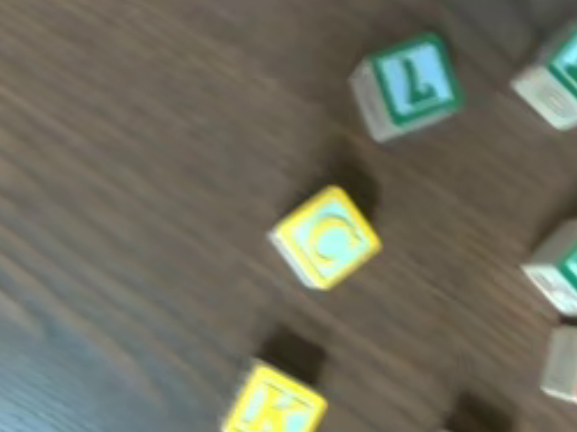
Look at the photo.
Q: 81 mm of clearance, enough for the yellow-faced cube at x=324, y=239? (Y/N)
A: Y
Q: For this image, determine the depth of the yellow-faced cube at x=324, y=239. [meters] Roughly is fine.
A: Around 0.29 m.
